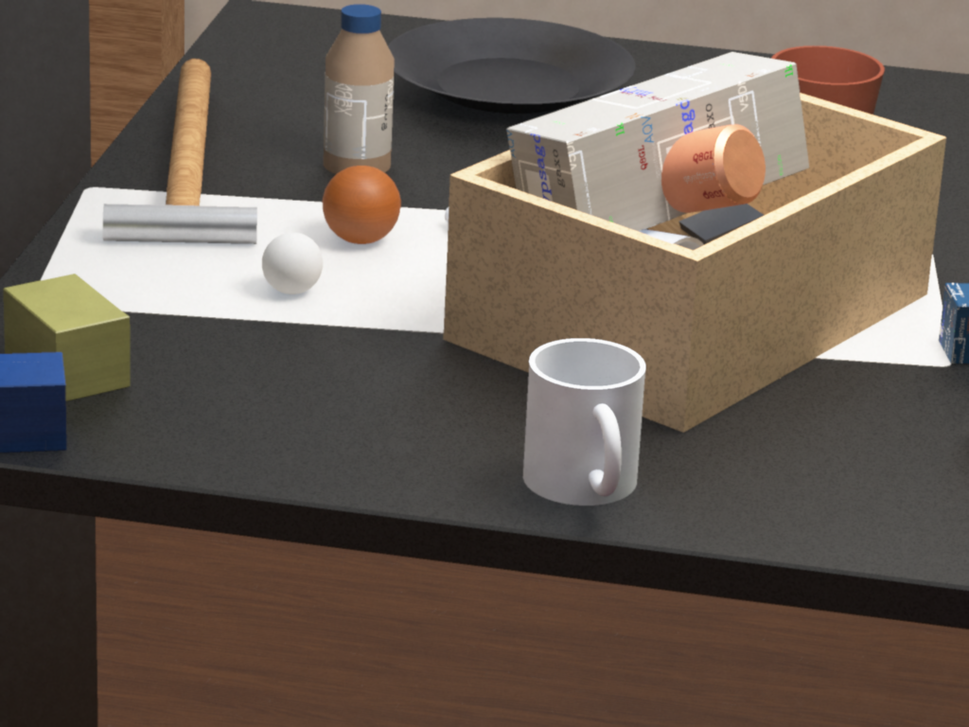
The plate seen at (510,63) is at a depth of 2.53 meters.
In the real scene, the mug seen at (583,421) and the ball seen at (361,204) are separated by 0.39 meters, point to point.
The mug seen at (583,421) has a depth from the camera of 1.81 meters.
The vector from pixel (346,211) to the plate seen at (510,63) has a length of 0.43 meters.
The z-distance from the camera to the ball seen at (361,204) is 2.15 meters.
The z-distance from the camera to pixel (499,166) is 2.01 meters.
